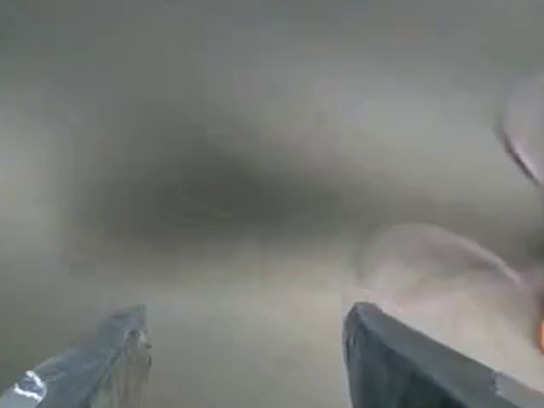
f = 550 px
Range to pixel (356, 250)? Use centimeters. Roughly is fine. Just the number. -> 23
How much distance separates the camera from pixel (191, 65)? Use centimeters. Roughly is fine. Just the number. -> 21
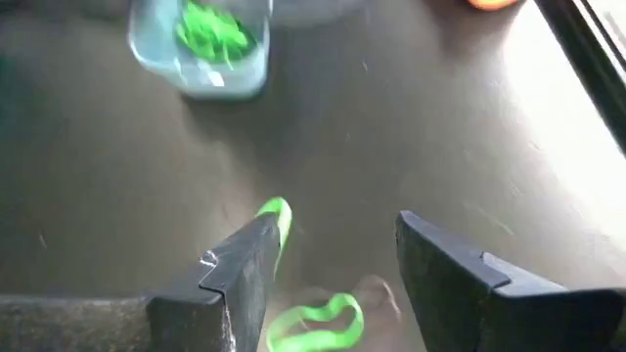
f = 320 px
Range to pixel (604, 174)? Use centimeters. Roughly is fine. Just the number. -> 28
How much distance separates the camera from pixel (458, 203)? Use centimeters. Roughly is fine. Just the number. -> 27
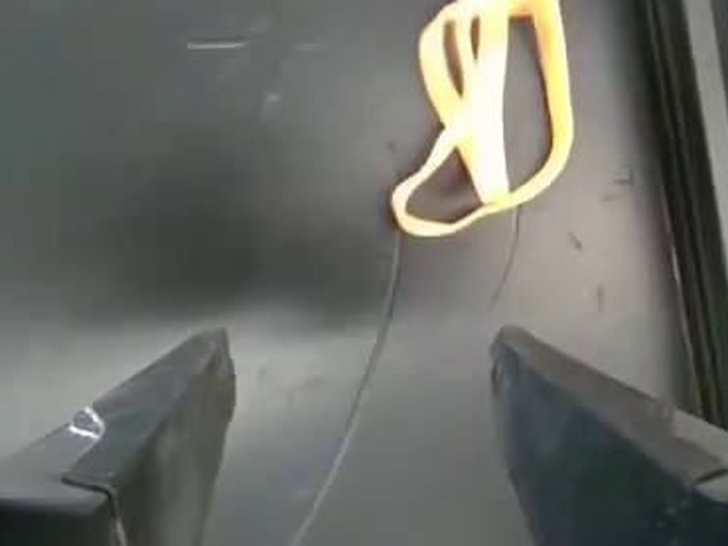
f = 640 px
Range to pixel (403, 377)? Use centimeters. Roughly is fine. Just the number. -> 18
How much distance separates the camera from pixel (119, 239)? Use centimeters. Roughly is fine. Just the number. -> 16
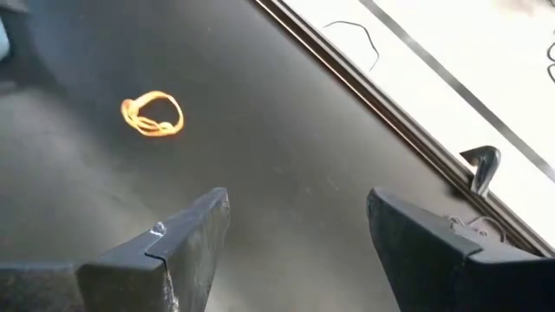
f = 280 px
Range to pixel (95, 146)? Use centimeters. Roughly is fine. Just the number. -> 33
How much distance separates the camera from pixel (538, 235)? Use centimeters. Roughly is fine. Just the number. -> 38
